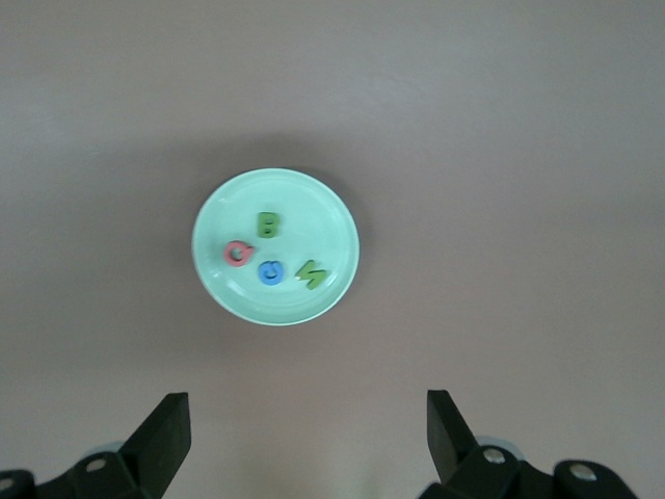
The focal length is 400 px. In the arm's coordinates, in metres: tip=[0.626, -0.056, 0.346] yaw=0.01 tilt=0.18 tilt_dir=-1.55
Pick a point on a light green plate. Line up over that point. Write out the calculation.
Light green plate: at (315, 231)
Going straight down, the gripper lands at: (322, 216)
Error right in the picture ≈ -0.009 m
Error up in the picture ≈ -0.018 m
Picture right, in the arm's axes = (cos(yaw), sin(yaw)) = (cos(0.01), sin(0.01)) = (1.000, 0.010)
Picture up, in the arm's axes = (-sin(yaw), cos(yaw)) = (-0.010, 1.000)
Move = error right × picture right + error up × picture up = -0.009 × (1.000, 0.010) + (-0.018) × (-0.010, 1.000) = (-0.009, -0.018) m
Goal = tip + move = (0.626, -0.056) + (-0.009, -0.018) = (0.617, -0.074) m
Distance to move = √((-0.009)² + (-0.018)²) = 0.02012 m
Already lined up (within 0.02 m)? 0.02012 ≥ 0.02, so no
